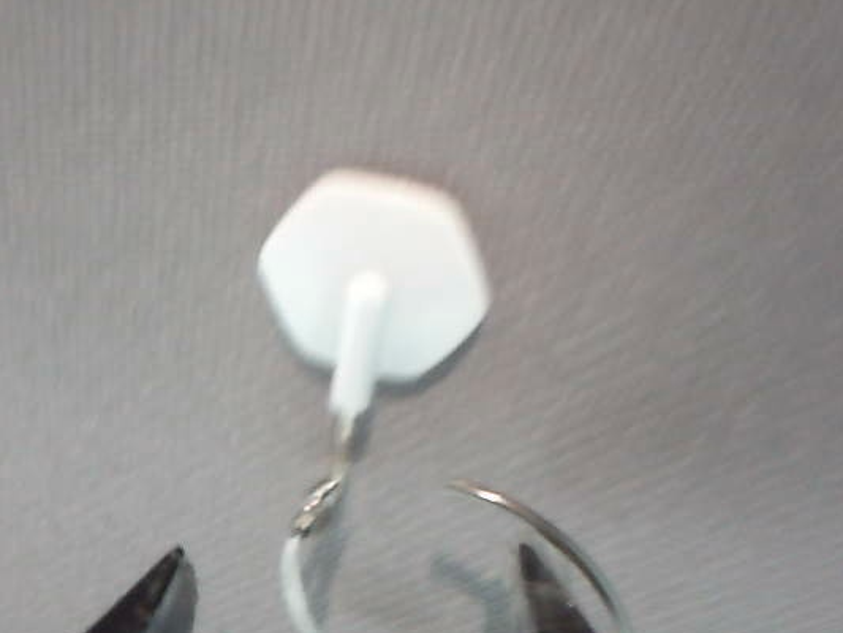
the earring located at x=457, y=560 z-depth = 4.6 inches
lateral move to align with the earring located at x=457, y=560 = right: 0.5 inches
fingertips → the hook located at x=372, y=295 = 1.4 inches
